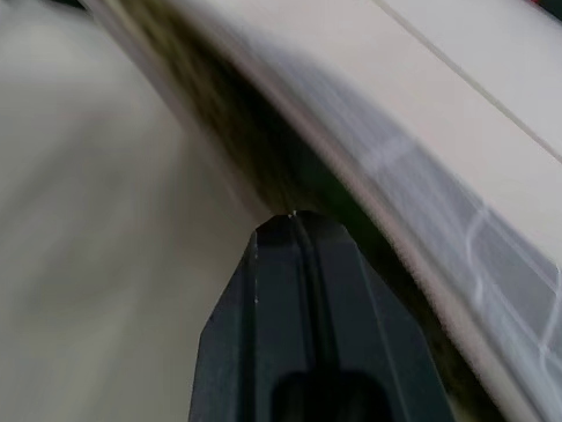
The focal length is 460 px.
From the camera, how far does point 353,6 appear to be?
0.307 m

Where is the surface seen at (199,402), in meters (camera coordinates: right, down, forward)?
(-0.011, 0.025, 0.061)

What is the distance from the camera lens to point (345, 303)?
0.211ft

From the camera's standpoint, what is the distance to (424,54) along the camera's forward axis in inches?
11.61

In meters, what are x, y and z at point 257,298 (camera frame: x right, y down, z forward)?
(-0.003, 0.012, 0.065)

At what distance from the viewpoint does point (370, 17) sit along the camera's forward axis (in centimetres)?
30.5

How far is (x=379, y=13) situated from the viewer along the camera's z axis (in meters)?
0.313

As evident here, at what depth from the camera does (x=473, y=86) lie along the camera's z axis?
288mm

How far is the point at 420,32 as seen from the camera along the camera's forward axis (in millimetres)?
310

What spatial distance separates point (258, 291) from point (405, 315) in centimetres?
2.1

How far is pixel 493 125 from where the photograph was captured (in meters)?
0.269

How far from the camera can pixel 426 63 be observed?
290 millimetres

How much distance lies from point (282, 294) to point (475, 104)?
25.4 cm

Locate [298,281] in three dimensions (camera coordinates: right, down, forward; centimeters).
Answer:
(0.3, 1.0, 6.8)
